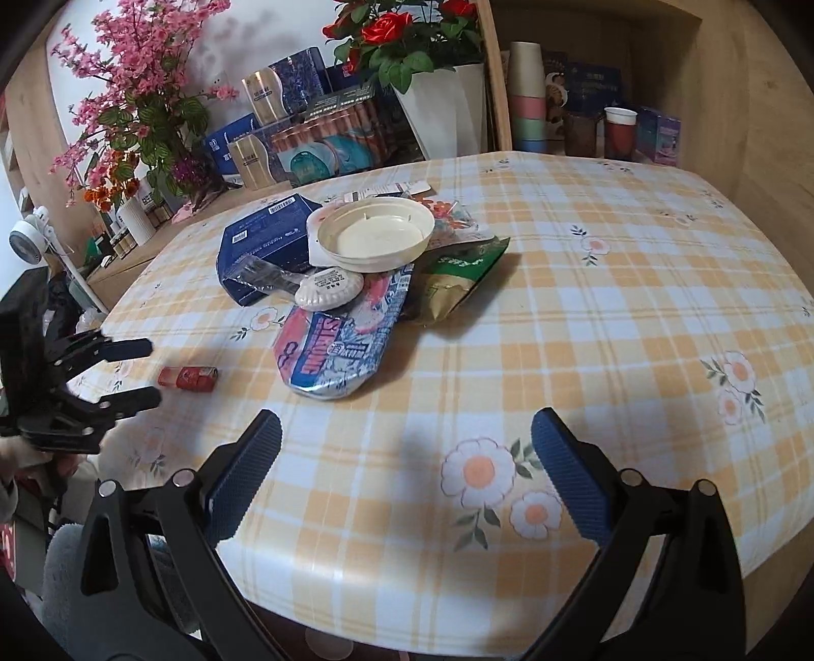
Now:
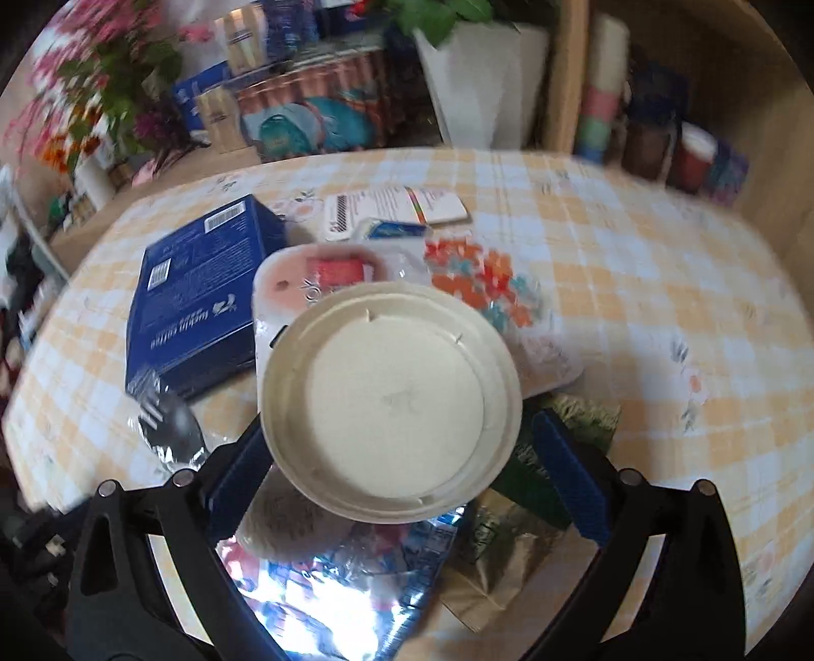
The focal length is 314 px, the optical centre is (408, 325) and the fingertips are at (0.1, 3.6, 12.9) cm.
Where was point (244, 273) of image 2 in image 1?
[301, 221]
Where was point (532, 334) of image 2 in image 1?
[463, 231]
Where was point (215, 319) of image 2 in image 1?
[287, 237]
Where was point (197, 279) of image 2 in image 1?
[269, 231]
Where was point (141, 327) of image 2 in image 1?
[233, 255]
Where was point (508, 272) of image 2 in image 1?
[449, 209]
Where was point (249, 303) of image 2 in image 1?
[305, 228]
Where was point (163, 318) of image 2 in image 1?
[248, 248]
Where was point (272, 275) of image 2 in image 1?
[316, 216]
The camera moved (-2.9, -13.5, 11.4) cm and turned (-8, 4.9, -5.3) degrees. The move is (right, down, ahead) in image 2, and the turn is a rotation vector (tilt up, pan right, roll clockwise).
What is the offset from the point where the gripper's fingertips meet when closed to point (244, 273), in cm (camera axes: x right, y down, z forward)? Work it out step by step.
Same point in image 1: (301, 221)
Lens distortion: too large to triangulate
Depth: about 16.7 cm
Right of the camera: about -9.7 cm
Down from the camera: about -3.1 cm
From the fingertips = (right, down, depth) - fingertips = (-9.7, -3.1, 16.7) - (0.1, 3.6, 12.9) = (-9.8, -6.7, 3.8) cm
If I closed now, would that point be between the fingertips? no
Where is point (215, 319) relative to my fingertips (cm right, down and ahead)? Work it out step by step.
Same point in image 1: (287, 237)
Lens distortion: too large to triangulate
Depth: about 14.7 cm
Right of the camera: about -10.4 cm
Down from the camera: about -0.4 cm
From the fingertips = (right, down, depth) - fingertips = (-10.4, -0.4, 14.7) - (0.1, 3.6, 12.9) = (-10.5, -4.0, 1.8) cm
If I closed now, would that point be between the fingertips? no
